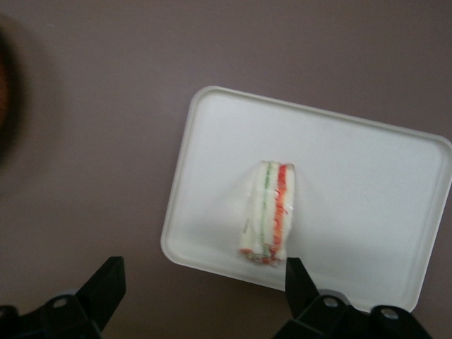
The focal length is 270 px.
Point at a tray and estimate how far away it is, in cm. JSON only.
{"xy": [353, 169], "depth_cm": 39.0}
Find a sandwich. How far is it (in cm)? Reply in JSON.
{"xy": [268, 211], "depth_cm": 36.5}
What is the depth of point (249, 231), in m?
0.373
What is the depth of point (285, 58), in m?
0.391
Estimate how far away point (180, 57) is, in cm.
40.2
